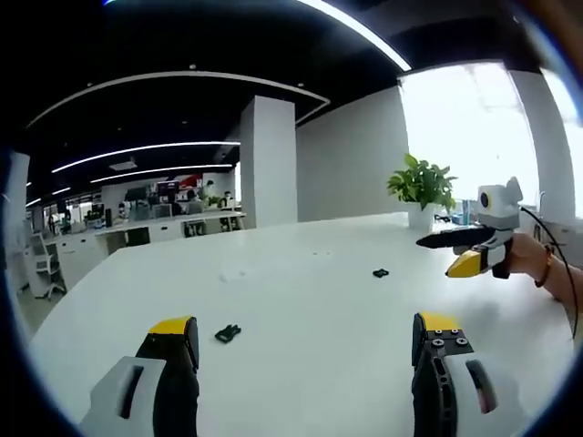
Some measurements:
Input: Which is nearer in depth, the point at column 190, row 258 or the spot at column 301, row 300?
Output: The spot at column 301, row 300.
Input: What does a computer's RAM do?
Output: It temporarily stores the data and programs the computer is currently using.
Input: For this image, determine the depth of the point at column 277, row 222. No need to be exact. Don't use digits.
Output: Two hundred seventy-five centimetres.
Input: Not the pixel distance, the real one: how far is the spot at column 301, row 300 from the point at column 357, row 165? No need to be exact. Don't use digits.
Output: Two hundred seventy-three centimetres.
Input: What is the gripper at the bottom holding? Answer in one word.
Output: Nothing
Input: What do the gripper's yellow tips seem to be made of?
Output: They seem to be made of plastic or rubber.
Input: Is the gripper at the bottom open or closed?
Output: The gripper is open, with its two fingers wide apart.
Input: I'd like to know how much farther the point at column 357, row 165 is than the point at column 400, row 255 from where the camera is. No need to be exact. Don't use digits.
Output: Two hundred nineteen centimetres.
